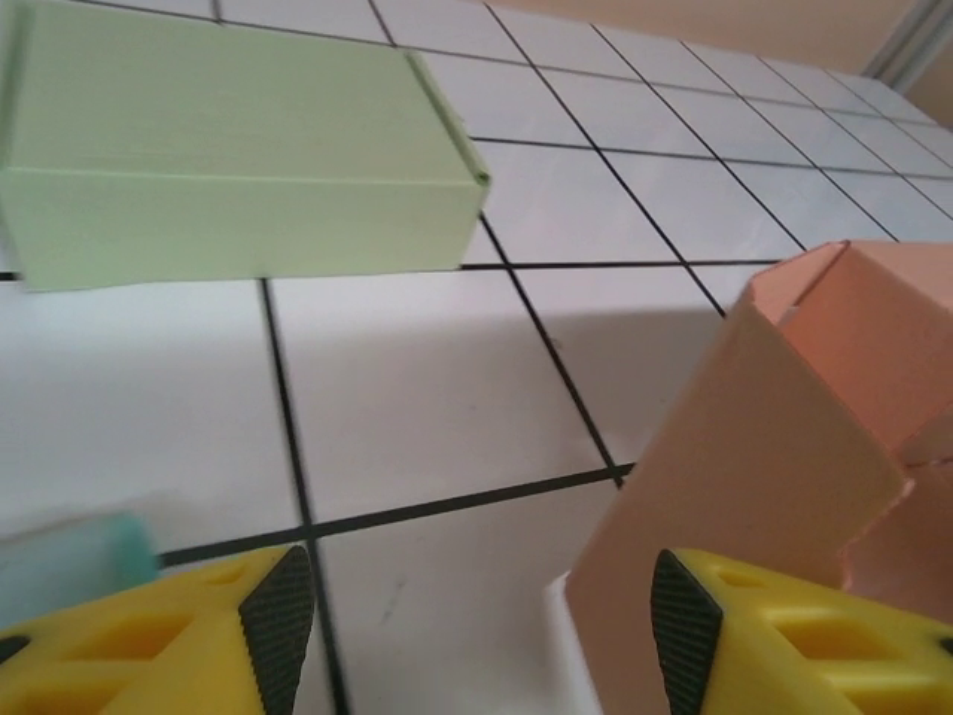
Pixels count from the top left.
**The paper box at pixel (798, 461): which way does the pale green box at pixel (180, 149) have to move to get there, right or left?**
Right

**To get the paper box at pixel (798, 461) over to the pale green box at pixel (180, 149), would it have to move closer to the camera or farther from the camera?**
Farther

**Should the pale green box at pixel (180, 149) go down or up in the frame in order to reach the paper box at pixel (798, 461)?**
Down

